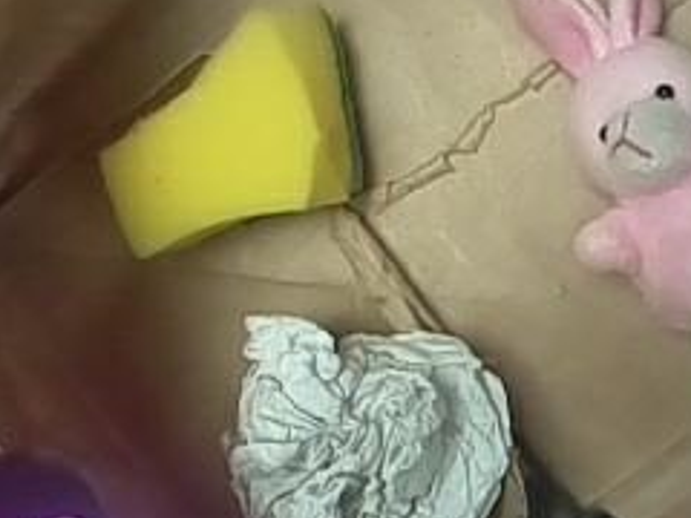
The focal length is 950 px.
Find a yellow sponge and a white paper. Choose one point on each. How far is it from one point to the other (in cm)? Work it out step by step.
Yellow sponge: at (237, 128), depth ≈ 20.8 cm
White paper: at (364, 461), depth ≈ 20.3 cm
Difference in the image plane ≈ 7.7 cm
Depth difference = 20.8 - 20.3 = 0.5 cm
Distance = √(difference in the image plane² + depth difference²) = √(7.7² + 0.5²) = 7.7 cm
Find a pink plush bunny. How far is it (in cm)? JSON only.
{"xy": [689, 185], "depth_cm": 20.4}
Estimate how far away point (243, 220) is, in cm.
21.9
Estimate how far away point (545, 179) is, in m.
0.236
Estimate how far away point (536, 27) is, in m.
0.225
